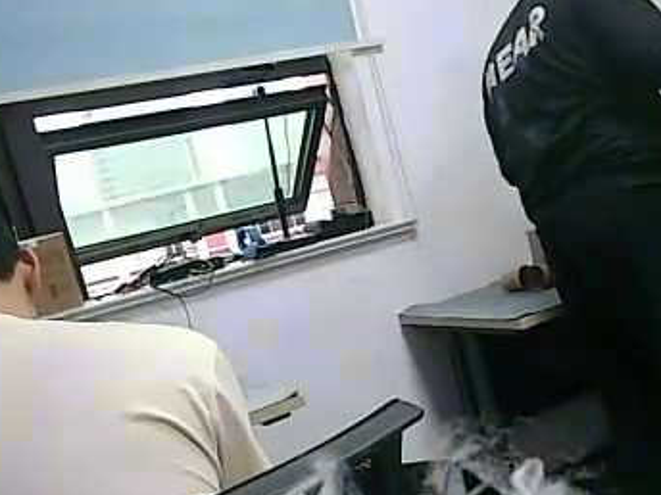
Tell me how far it is between the surface at (x=592, y=306) and the surface at (x=148, y=102).
Roughly 1.05 m

Give the depth of the surface at (x=148, y=102) relative to the camera.
Roughly 1.97 m

Estimate depth: the surface at (x=196, y=85).
Roughly 2.01 m

Is the surface at (x=592, y=306) farther from the camera than the surface at (x=356, y=22), or is it the other way around?
The surface at (x=356, y=22)

What is the true 3D distance from the surface at (x=356, y=22) to the surface at (x=510, y=390)?
Roughly 0.93 m

Give me the depth of the surface at (x=510, y=390).
Roughly 1.97 m

Next, the distance between the surface at (x=196, y=85) and the surface at (x=425, y=87).
Roughly 0.55 m

